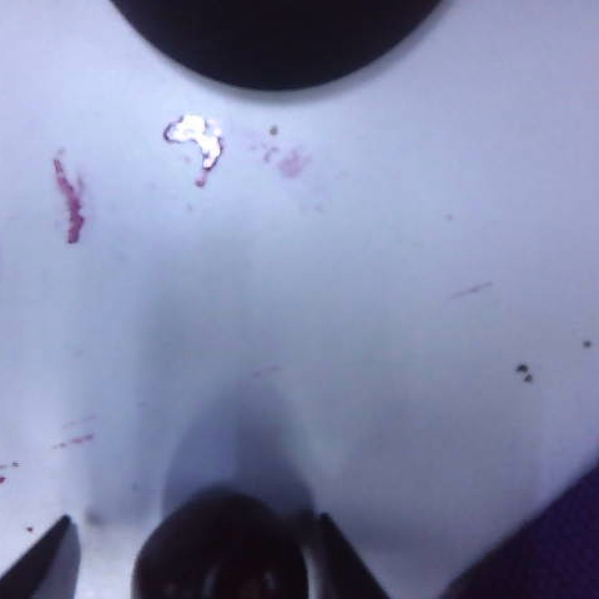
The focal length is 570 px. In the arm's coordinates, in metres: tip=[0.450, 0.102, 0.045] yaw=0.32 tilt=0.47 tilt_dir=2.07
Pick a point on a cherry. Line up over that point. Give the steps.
Cherry: pixel (219, 549)
Where the gripper would land: (196, 518)
Offset right in the image ≈ 0.005 m
Offset up in the image ≈ -0.001 m
Image right, in the arm's axes = (cos(yaw), sin(yaw)) = (cos(0.32), sin(0.32)) = (0.949, 0.315)
Image up, in the arm's axes = (-sin(yaw), cos(yaw)) = (-0.315, 0.949)
Move = offset right × image right + offset up × image up = 0.005 × (0.949, 0.315) + (-0.001) × (-0.315, 0.949) = (0.005, 0.001) m
New position = tip + move = (0.450, 0.102) + (0.005, 0.001) = (0.455, 0.103) m
Length of the move = √(0.005² + 0.001²) = 0.005 m
Lined up before the move (within 0.02 m)? 0.005 < 0.02, so yes
